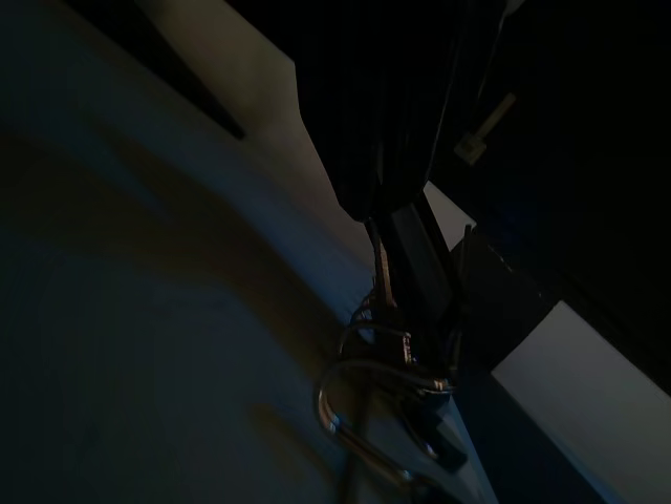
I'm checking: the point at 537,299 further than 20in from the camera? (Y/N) Y
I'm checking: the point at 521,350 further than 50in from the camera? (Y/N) N
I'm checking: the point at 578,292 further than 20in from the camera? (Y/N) Y
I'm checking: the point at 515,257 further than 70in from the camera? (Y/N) N
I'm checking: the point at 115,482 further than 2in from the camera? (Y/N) Y
